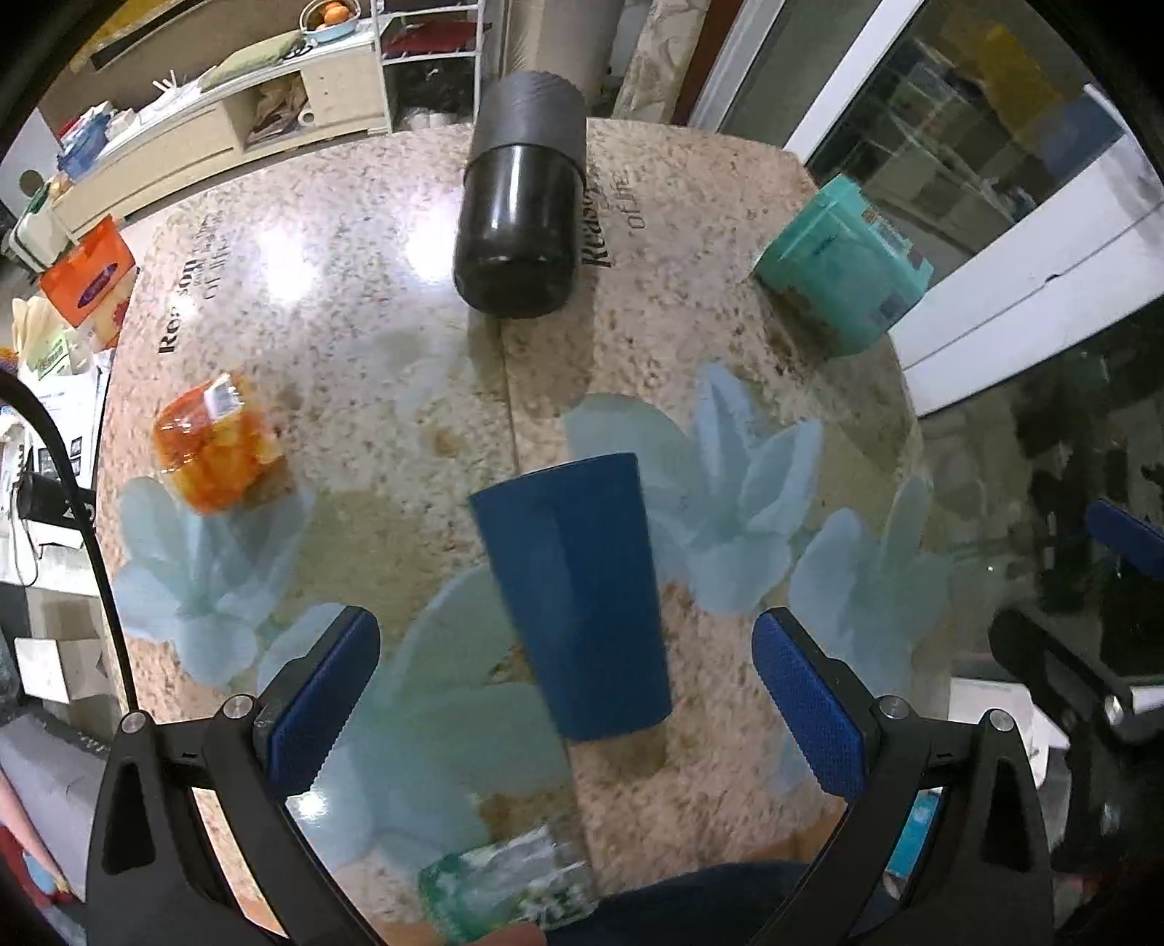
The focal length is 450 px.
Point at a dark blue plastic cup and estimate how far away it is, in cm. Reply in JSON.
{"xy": [579, 590], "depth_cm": 16.5}
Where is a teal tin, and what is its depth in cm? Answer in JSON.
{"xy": [844, 266], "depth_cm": 20.9}
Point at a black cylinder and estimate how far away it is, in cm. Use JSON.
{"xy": [521, 219], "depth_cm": 19.3}
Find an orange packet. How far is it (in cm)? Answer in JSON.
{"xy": [215, 448], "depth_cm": 16.0}
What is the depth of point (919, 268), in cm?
19.6
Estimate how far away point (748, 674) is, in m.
0.233
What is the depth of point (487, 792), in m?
0.199
